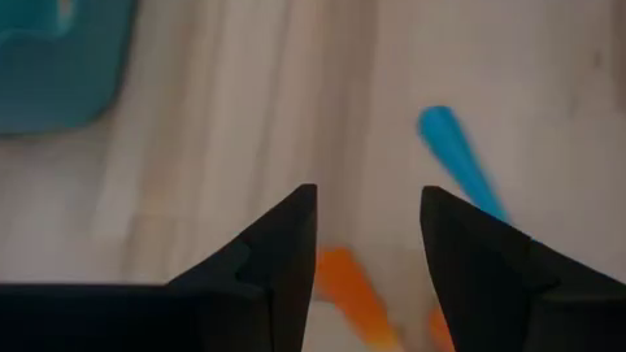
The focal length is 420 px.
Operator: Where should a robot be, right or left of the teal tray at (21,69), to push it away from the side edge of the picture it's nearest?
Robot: Left.
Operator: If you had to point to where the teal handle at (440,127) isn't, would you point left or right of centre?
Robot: Left.
